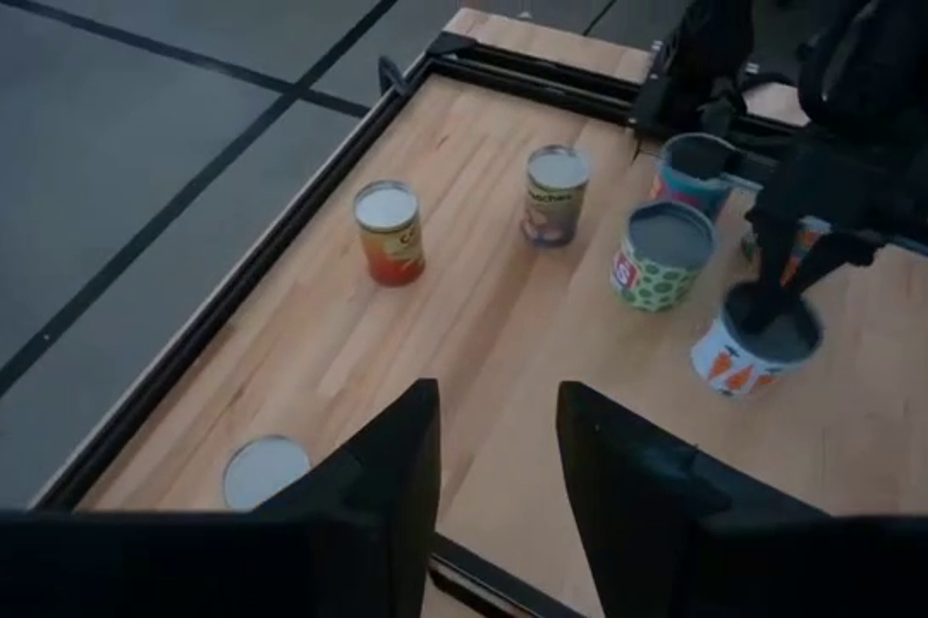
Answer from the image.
### After a vertical flip (top swapped with bottom), which half of the image would the carrot-labelled can seen at <757, 337> be in, right or left?
A. right
B. left
A

### If someone looks at this photo as it is, which side, right or left, should they search for the green-labelled can seen at <662, 256>?
A. left
B. right
B

